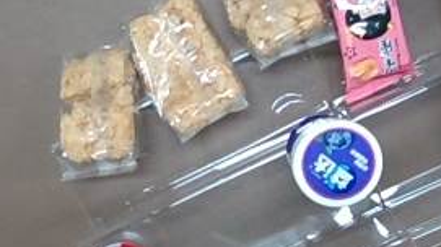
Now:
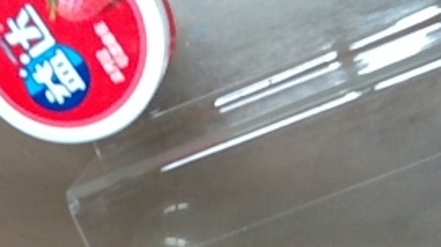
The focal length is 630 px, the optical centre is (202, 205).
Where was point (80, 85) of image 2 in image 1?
out of view
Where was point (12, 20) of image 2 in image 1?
out of view
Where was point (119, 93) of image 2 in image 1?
out of view
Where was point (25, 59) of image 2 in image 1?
out of view
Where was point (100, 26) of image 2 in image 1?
out of view
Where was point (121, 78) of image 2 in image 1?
out of view
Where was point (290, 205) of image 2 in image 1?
out of view
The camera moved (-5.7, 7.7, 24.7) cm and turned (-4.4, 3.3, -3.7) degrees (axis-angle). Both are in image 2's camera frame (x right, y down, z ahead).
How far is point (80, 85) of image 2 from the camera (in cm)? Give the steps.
Same point in image 1: out of view, so can't triangulate
Estimated depth ≈ 17.1 cm
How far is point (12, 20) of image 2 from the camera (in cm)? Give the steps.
Same point in image 1: out of view, so can't triangulate
Estimated depth ≈ 16.5 cm
